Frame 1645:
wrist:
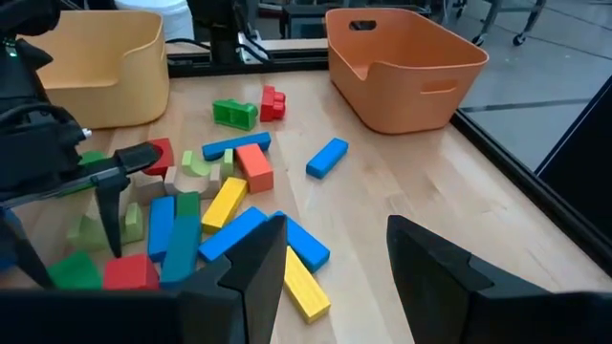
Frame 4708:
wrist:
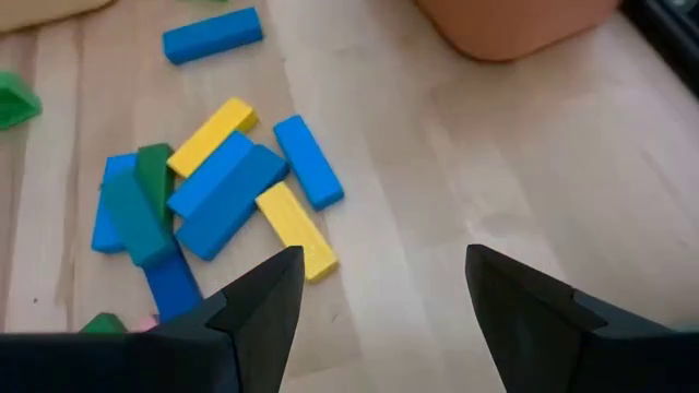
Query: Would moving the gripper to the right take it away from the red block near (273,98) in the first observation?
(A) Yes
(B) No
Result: A
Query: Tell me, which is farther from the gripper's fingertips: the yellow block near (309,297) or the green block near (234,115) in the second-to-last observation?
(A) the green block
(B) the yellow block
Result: A
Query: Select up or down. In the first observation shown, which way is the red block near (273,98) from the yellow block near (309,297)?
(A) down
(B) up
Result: B
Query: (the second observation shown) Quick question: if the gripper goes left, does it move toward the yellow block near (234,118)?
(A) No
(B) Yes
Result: B
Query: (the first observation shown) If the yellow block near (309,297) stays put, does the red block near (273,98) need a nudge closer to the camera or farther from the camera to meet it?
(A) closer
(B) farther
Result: A
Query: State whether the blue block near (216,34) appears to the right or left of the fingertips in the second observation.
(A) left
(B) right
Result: A
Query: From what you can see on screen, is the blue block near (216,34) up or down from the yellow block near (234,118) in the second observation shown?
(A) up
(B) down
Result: A
